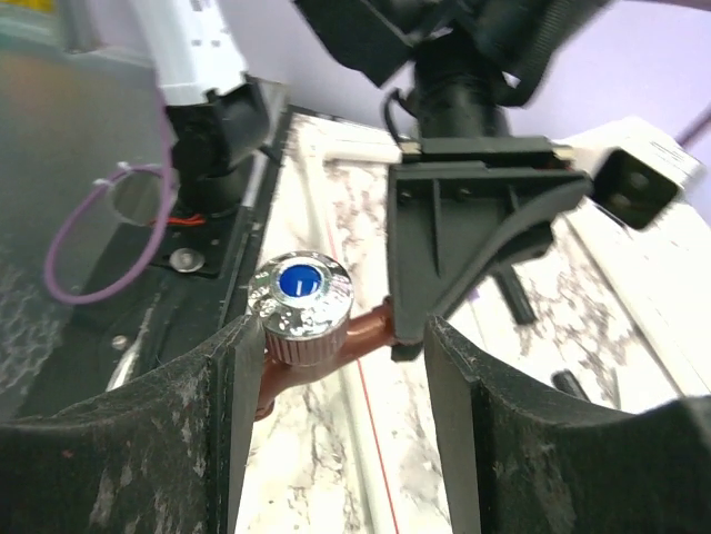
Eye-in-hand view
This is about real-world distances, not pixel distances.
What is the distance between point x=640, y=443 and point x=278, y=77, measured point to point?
about 0.733 m
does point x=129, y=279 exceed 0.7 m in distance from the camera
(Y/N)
N
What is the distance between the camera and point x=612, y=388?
about 0.465 m
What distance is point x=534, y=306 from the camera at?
about 0.517 m
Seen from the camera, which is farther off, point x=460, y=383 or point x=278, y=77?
point x=278, y=77
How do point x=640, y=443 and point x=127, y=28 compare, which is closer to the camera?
point x=640, y=443
